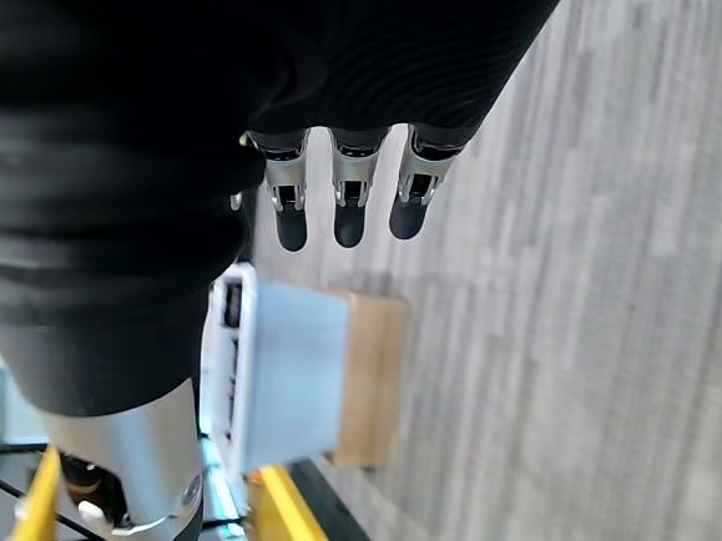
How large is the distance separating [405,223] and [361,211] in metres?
0.02

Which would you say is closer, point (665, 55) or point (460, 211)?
point (665, 55)

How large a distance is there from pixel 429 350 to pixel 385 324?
0.11m

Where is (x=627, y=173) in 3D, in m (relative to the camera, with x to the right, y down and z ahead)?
(0.336, -0.121, 0.539)

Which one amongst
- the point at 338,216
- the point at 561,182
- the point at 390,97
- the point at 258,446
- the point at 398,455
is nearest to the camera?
the point at 390,97

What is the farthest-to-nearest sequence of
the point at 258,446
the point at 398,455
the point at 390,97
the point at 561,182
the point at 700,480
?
the point at 398,455
the point at 258,446
the point at 561,182
the point at 700,480
the point at 390,97

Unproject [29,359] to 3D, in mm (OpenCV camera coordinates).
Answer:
(-50, 13, 55)

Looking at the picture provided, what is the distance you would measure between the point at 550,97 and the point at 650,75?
0.13 metres

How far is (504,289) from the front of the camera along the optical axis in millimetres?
675

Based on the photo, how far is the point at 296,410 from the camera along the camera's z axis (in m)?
0.78

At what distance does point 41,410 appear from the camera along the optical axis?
0.201 ft

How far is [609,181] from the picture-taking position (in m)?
0.56

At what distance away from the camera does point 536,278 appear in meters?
0.63

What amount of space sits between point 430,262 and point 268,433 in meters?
0.48

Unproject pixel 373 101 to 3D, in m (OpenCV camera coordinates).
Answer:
(0.002, -0.034, 0.083)

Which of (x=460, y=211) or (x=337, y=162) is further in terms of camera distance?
(x=460, y=211)

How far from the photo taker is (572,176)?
1.953 ft

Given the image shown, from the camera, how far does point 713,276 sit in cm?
46.0

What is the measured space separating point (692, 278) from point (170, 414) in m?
0.58

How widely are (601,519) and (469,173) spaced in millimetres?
569

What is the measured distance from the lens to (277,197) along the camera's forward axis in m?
0.17

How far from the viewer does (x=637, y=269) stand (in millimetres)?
520

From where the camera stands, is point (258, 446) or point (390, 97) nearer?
point (390, 97)
